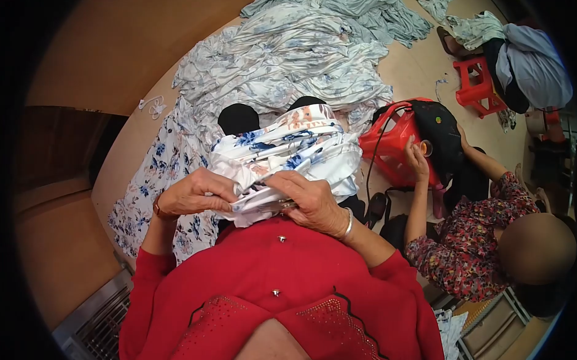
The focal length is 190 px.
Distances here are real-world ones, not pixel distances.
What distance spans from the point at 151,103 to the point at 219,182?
101.0 cm

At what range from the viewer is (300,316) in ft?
0.438

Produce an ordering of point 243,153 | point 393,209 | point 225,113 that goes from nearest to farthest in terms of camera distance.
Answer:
point 243,153, point 225,113, point 393,209

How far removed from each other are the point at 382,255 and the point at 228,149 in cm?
36.8

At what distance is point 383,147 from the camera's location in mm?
637

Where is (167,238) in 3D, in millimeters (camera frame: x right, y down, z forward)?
(-199, 92, 250)

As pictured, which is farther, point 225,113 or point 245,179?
point 225,113

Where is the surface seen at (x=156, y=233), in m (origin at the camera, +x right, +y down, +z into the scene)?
(-0.205, 0.079, 0.229)

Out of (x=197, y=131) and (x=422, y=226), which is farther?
(x=197, y=131)

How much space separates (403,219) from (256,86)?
70.2 cm

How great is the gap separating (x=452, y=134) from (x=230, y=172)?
24.55 inches

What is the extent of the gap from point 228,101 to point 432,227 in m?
0.904

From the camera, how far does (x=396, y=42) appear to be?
2.281 feet

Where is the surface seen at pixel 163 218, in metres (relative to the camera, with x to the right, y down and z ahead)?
(-0.184, 0.054, 0.227)

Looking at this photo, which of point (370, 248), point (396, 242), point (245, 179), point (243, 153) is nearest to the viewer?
point (370, 248)

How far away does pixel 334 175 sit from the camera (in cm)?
35.0

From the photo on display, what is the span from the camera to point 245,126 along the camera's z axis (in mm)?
423

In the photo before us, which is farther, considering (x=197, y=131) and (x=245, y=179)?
(x=197, y=131)

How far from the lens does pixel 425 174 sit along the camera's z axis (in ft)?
1.417

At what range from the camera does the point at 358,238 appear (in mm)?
285

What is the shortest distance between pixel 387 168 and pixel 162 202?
0.771 metres

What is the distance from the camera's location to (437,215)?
2.566ft

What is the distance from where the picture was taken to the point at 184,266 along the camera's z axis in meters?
0.191
